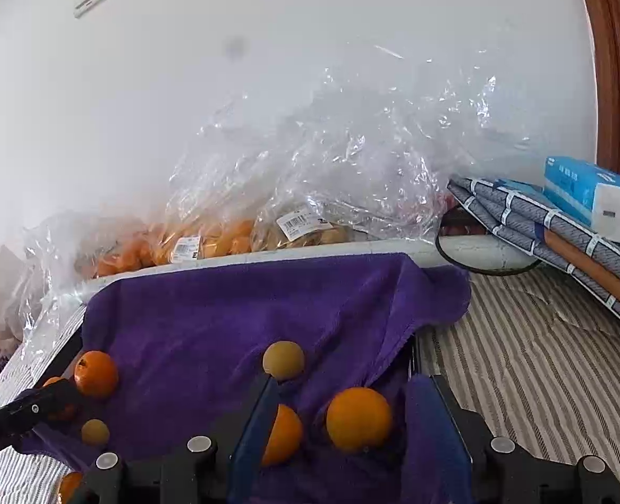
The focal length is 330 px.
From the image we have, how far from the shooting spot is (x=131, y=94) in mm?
420

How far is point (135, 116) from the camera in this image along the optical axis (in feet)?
1.43

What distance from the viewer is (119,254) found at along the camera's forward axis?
0.44m

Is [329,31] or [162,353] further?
[329,31]

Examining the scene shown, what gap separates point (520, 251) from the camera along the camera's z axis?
252 millimetres

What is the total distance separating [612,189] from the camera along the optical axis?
0.20 metres

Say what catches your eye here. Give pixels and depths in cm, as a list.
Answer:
- folded checked cloth (609, 261): 15.7 cm
- towel (218, 319): 28.2 cm
- orange fruit (359, 420): 13.7 cm
- tan fruit (284, 360): 20.0 cm
- blue tissue pack (599, 200): 20.9 cm

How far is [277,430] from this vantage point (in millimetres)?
143

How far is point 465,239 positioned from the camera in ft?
0.93

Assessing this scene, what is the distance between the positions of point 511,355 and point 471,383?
0.134ft

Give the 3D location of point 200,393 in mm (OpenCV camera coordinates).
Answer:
(-81, 98, 209)

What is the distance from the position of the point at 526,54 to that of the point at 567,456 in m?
0.49

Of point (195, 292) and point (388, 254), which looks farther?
point (195, 292)

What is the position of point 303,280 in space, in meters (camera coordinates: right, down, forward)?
(-0.006, 0.024, 0.281)

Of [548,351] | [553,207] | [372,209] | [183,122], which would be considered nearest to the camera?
[548,351]

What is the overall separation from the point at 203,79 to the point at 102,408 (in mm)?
421

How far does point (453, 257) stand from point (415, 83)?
0.18 meters

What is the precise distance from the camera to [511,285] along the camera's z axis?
0.25 m
